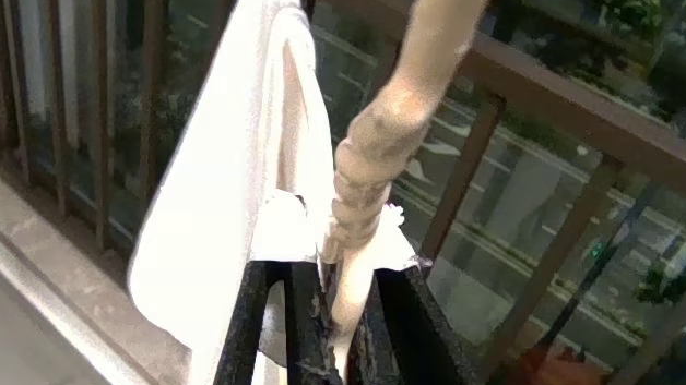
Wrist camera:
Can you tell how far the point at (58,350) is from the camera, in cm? 158.0 cm
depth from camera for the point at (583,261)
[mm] 754 mm
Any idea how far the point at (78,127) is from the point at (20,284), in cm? 50.7 cm
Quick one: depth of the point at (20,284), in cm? 158.8 cm
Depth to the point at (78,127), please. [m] 1.317 m
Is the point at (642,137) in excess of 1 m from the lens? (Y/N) N
